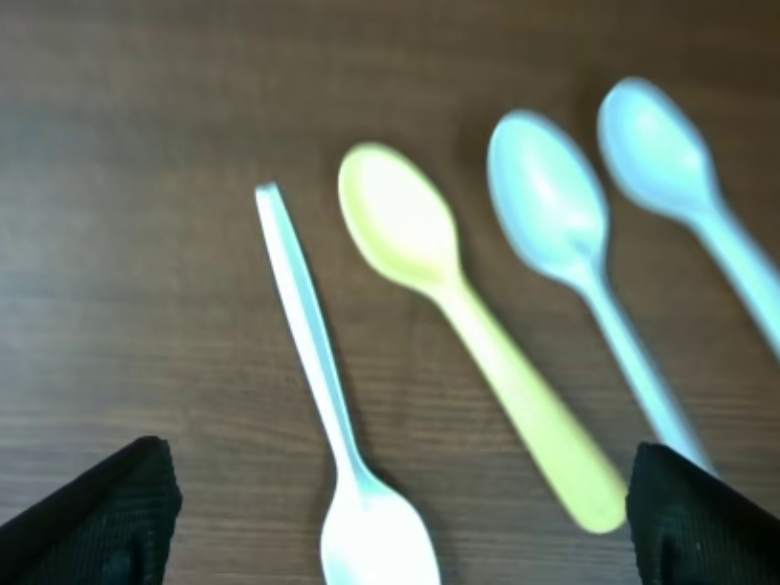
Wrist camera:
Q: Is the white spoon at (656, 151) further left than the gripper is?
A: no
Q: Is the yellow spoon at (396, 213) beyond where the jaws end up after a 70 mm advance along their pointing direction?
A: yes
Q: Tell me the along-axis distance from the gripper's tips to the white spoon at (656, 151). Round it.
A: 15 cm along the approach axis.
